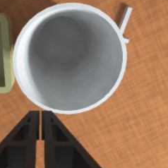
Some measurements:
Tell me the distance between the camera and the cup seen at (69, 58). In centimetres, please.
29.7
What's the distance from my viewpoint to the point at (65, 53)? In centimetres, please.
29.4
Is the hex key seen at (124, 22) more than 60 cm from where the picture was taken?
no
